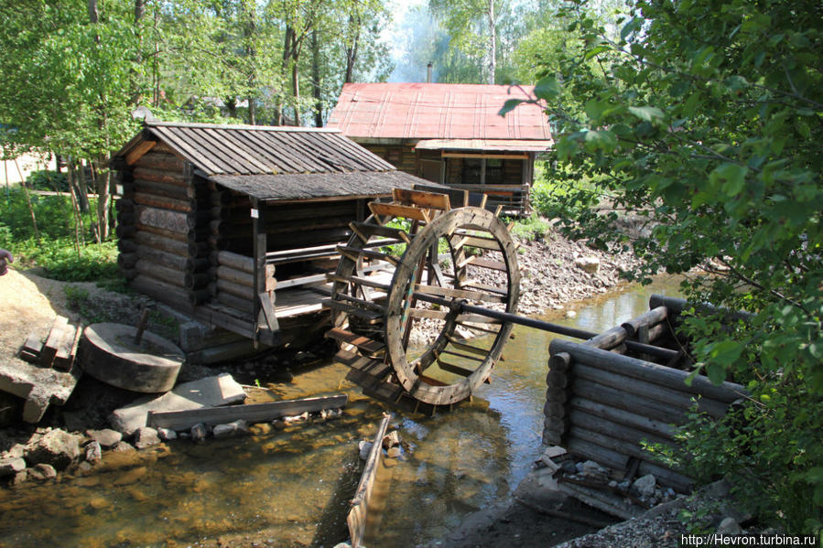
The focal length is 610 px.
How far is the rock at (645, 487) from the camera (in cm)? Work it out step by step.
Edge pixels: (632, 486), (656, 486)
Physical size: about 19.2 cm
Size in the image = 656 - 632 = 24 px
Distance = focal length * physical size / size in the image = 610 * 19.2 / 24 = 488.0 cm
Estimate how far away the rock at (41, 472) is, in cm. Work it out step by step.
Edge pixels: (28, 472), (57, 472)
Physical size: about 30.0 cm
Size in the image = 57 - 28 = 29 px
Distance = focal length * physical size / size in the image = 610 * 30.0 / 29 = 631.0 cm
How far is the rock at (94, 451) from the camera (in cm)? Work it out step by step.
Edge pixels: (93, 440), (93, 463)
Physical size: about 25.0 cm
Size in the image = 463 - 440 = 23 px
Distance = focal length * physical size / size in the image = 610 * 25.0 / 23 = 663.0 cm
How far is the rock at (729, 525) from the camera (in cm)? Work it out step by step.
Edge pixels: (716, 529), (742, 529)
Physical size: about 15.0 cm
Size in the image = 742 - 716 = 26 px
Distance = focal length * physical size / size in the image = 610 * 15.0 / 26 = 351.9 cm
